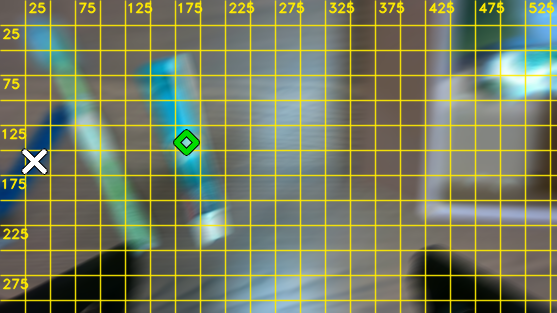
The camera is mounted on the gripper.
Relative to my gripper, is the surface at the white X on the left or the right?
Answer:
left
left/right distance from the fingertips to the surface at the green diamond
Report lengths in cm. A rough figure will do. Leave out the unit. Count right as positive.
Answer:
-7
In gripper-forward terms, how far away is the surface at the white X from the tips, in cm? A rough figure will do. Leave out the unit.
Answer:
12
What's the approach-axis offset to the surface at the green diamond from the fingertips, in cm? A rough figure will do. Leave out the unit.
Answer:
12
